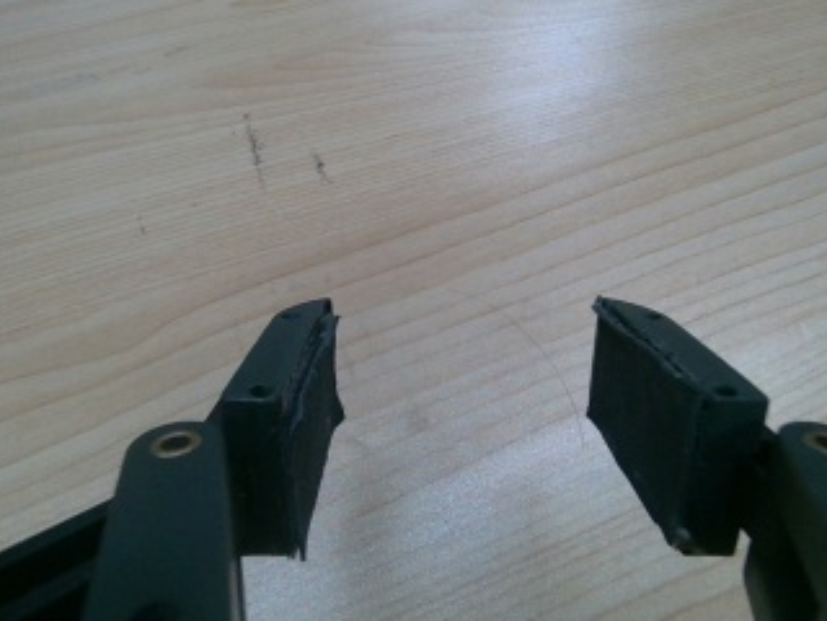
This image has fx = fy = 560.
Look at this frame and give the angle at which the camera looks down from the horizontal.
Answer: Roughly 58°
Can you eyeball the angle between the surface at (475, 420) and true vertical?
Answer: Roughly 90°
